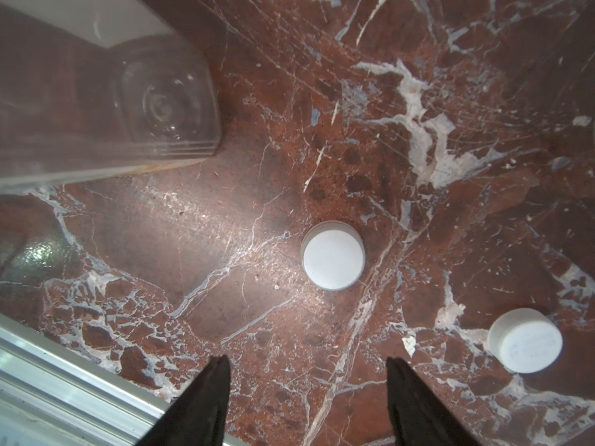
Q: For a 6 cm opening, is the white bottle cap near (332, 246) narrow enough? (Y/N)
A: Y
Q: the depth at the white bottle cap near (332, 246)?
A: 15.3 cm
